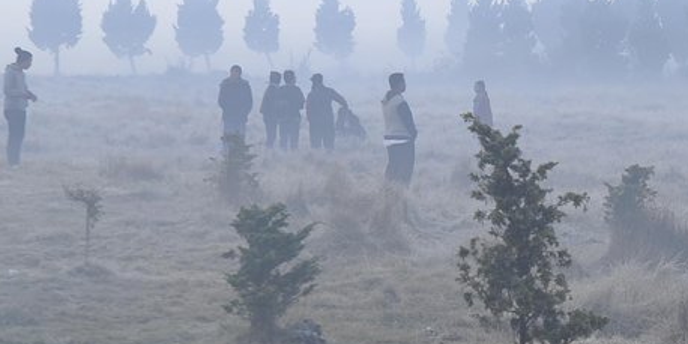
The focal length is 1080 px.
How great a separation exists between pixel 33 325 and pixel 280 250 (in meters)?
1.95

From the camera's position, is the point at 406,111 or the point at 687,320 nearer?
the point at 687,320

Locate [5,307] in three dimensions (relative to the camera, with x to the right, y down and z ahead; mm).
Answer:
(-2608, 1042, 8405)

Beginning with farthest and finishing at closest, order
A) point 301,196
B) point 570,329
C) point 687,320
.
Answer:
point 301,196 > point 687,320 > point 570,329

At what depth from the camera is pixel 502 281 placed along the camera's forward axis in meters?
5.38

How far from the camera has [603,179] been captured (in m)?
17.8

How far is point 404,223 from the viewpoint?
42.8 feet

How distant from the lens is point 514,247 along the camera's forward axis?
5.41m

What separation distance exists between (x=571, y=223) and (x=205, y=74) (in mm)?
42830

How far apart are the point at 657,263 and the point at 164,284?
190 inches

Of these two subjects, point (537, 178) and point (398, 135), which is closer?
point (537, 178)

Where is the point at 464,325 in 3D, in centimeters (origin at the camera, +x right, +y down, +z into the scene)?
(93, 118, 825)

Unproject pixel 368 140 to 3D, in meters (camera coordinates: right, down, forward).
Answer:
(0.53, -0.67, 22.94)

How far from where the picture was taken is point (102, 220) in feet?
41.6

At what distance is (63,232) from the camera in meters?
11.6

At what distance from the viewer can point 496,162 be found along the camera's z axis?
17.7 feet

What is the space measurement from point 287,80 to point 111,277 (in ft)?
33.6

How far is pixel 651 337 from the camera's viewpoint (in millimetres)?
7588

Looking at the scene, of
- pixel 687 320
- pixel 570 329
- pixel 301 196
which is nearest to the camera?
pixel 570 329

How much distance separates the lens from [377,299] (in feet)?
30.1

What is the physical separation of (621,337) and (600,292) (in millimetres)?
1055

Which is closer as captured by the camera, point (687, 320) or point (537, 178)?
point (537, 178)

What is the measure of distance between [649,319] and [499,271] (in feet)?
10.3
